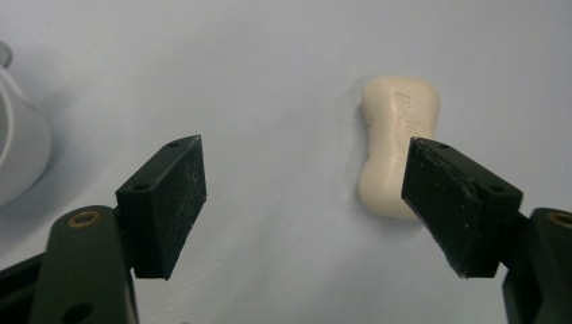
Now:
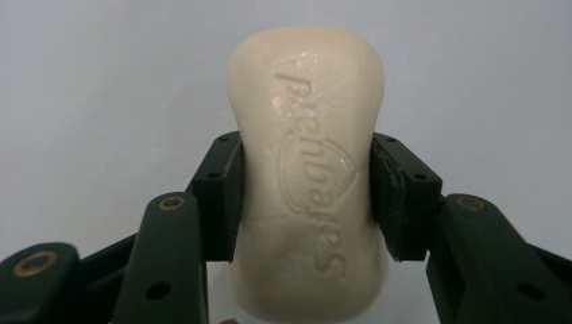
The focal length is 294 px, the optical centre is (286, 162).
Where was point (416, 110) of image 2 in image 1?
[456, 120]
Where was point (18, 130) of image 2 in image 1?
[203, 95]
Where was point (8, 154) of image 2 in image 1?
[196, 109]
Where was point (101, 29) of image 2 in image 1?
[262, 44]
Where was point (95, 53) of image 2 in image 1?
[256, 57]
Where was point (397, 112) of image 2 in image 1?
[444, 120]
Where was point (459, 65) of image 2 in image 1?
[486, 97]
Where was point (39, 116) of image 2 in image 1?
[217, 89]
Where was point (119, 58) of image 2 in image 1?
[270, 63]
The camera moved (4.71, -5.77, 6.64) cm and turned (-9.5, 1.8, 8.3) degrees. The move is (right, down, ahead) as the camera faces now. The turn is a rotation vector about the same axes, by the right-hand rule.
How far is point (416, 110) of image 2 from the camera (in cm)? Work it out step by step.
In image 1: (456, 120)
Lens distortion: small
Corrected for the turn = (456, 120) rotated by (9.5, -1.8, -8.3) degrees = (440, 45)
Disparity in y = 45 - 110 = -65 px
Pixels from centre = 45 - 162 = -117 px
Depth = (focal length × move down - pixels from centre × move ahead) / disparity = (294 × (-5.77) - (-117) × 6.64) / (-65) = (-1696.38 - (-776.88)) / (-65) = -919.5 / (-65) = 14.1 cm
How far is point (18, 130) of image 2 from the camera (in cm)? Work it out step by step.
In image 1: (203, 95)
Lens distortion: small
Corrected for the turn = (203, 95) rotated by (9.5, -1.8, -8.3) degrees = (175, 55)
Disparity in x = 175 - 18 = 157 px
Pixels from centre = 175 - 286 = -111 px
Depth = (focal length × move right - pixels from centre × move ahead) / disparity = (294 × 4.71 - (-111) × 6.64) / 157 = (1384.74 - (-737.04)) / 157 = 2121.78 / 157 = 13.5 cm
